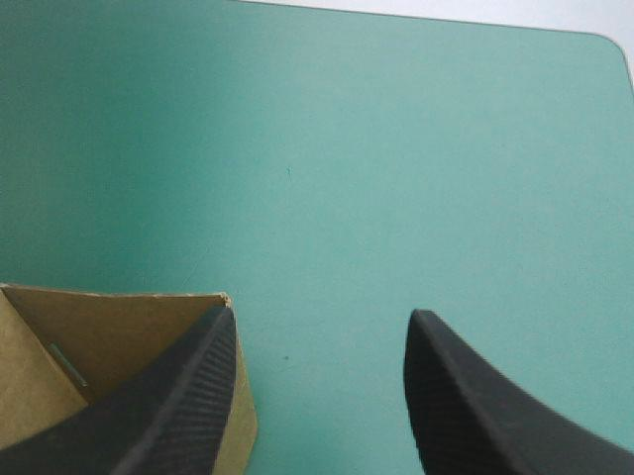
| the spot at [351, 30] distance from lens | 21.4in |
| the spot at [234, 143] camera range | 18.7in |
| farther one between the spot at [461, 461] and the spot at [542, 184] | the spot at [542, 184] |
